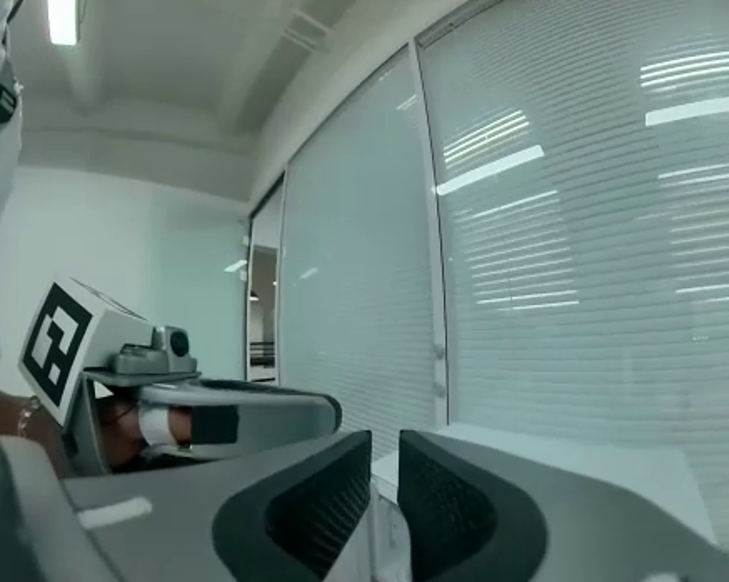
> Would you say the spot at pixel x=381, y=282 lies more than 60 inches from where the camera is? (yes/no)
No
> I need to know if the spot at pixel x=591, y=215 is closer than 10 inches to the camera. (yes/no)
No
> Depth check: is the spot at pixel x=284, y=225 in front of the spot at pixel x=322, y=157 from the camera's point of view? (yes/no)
No
